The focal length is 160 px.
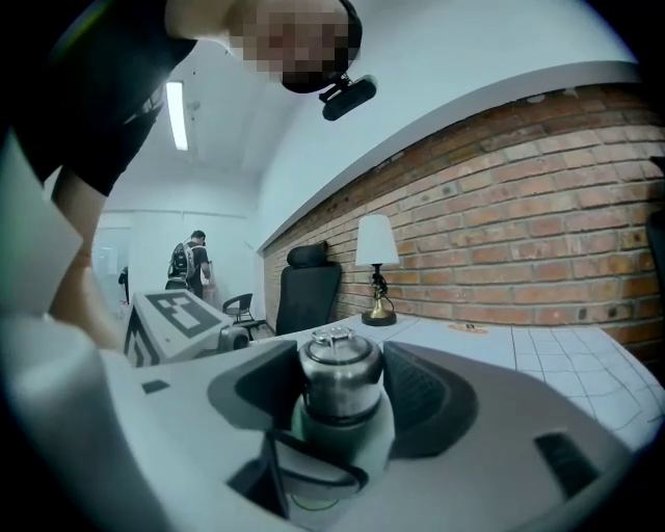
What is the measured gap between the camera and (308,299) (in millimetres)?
933

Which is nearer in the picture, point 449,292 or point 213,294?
point 449,292

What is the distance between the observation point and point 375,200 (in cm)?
71.4

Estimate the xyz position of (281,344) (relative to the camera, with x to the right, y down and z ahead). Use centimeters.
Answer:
(-3.4, 4.9, 8.7)

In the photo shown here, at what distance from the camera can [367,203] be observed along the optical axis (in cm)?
76.0

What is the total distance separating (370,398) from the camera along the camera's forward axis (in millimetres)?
81

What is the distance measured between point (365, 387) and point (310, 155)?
4.250 ft

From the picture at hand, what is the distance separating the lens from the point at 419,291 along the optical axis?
0.54 metres

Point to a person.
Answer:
(190, 265)

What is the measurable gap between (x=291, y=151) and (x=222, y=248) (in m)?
2.21

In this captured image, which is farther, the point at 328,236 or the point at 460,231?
the point at 328,236

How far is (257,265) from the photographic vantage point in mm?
2847

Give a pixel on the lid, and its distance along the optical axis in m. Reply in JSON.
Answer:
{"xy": [338, 379], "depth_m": 0.076}

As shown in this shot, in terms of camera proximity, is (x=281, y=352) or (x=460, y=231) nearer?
(x=281, y=352)

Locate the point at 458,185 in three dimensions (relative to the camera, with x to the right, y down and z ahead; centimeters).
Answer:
(41.4, -26.5, 41.6)

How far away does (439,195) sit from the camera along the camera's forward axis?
0.48m

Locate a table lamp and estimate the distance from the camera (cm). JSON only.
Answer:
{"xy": [376, 261], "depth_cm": 49.3}

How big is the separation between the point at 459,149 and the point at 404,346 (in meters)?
0.68

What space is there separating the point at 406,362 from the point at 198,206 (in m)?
3.62

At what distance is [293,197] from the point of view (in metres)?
1.22
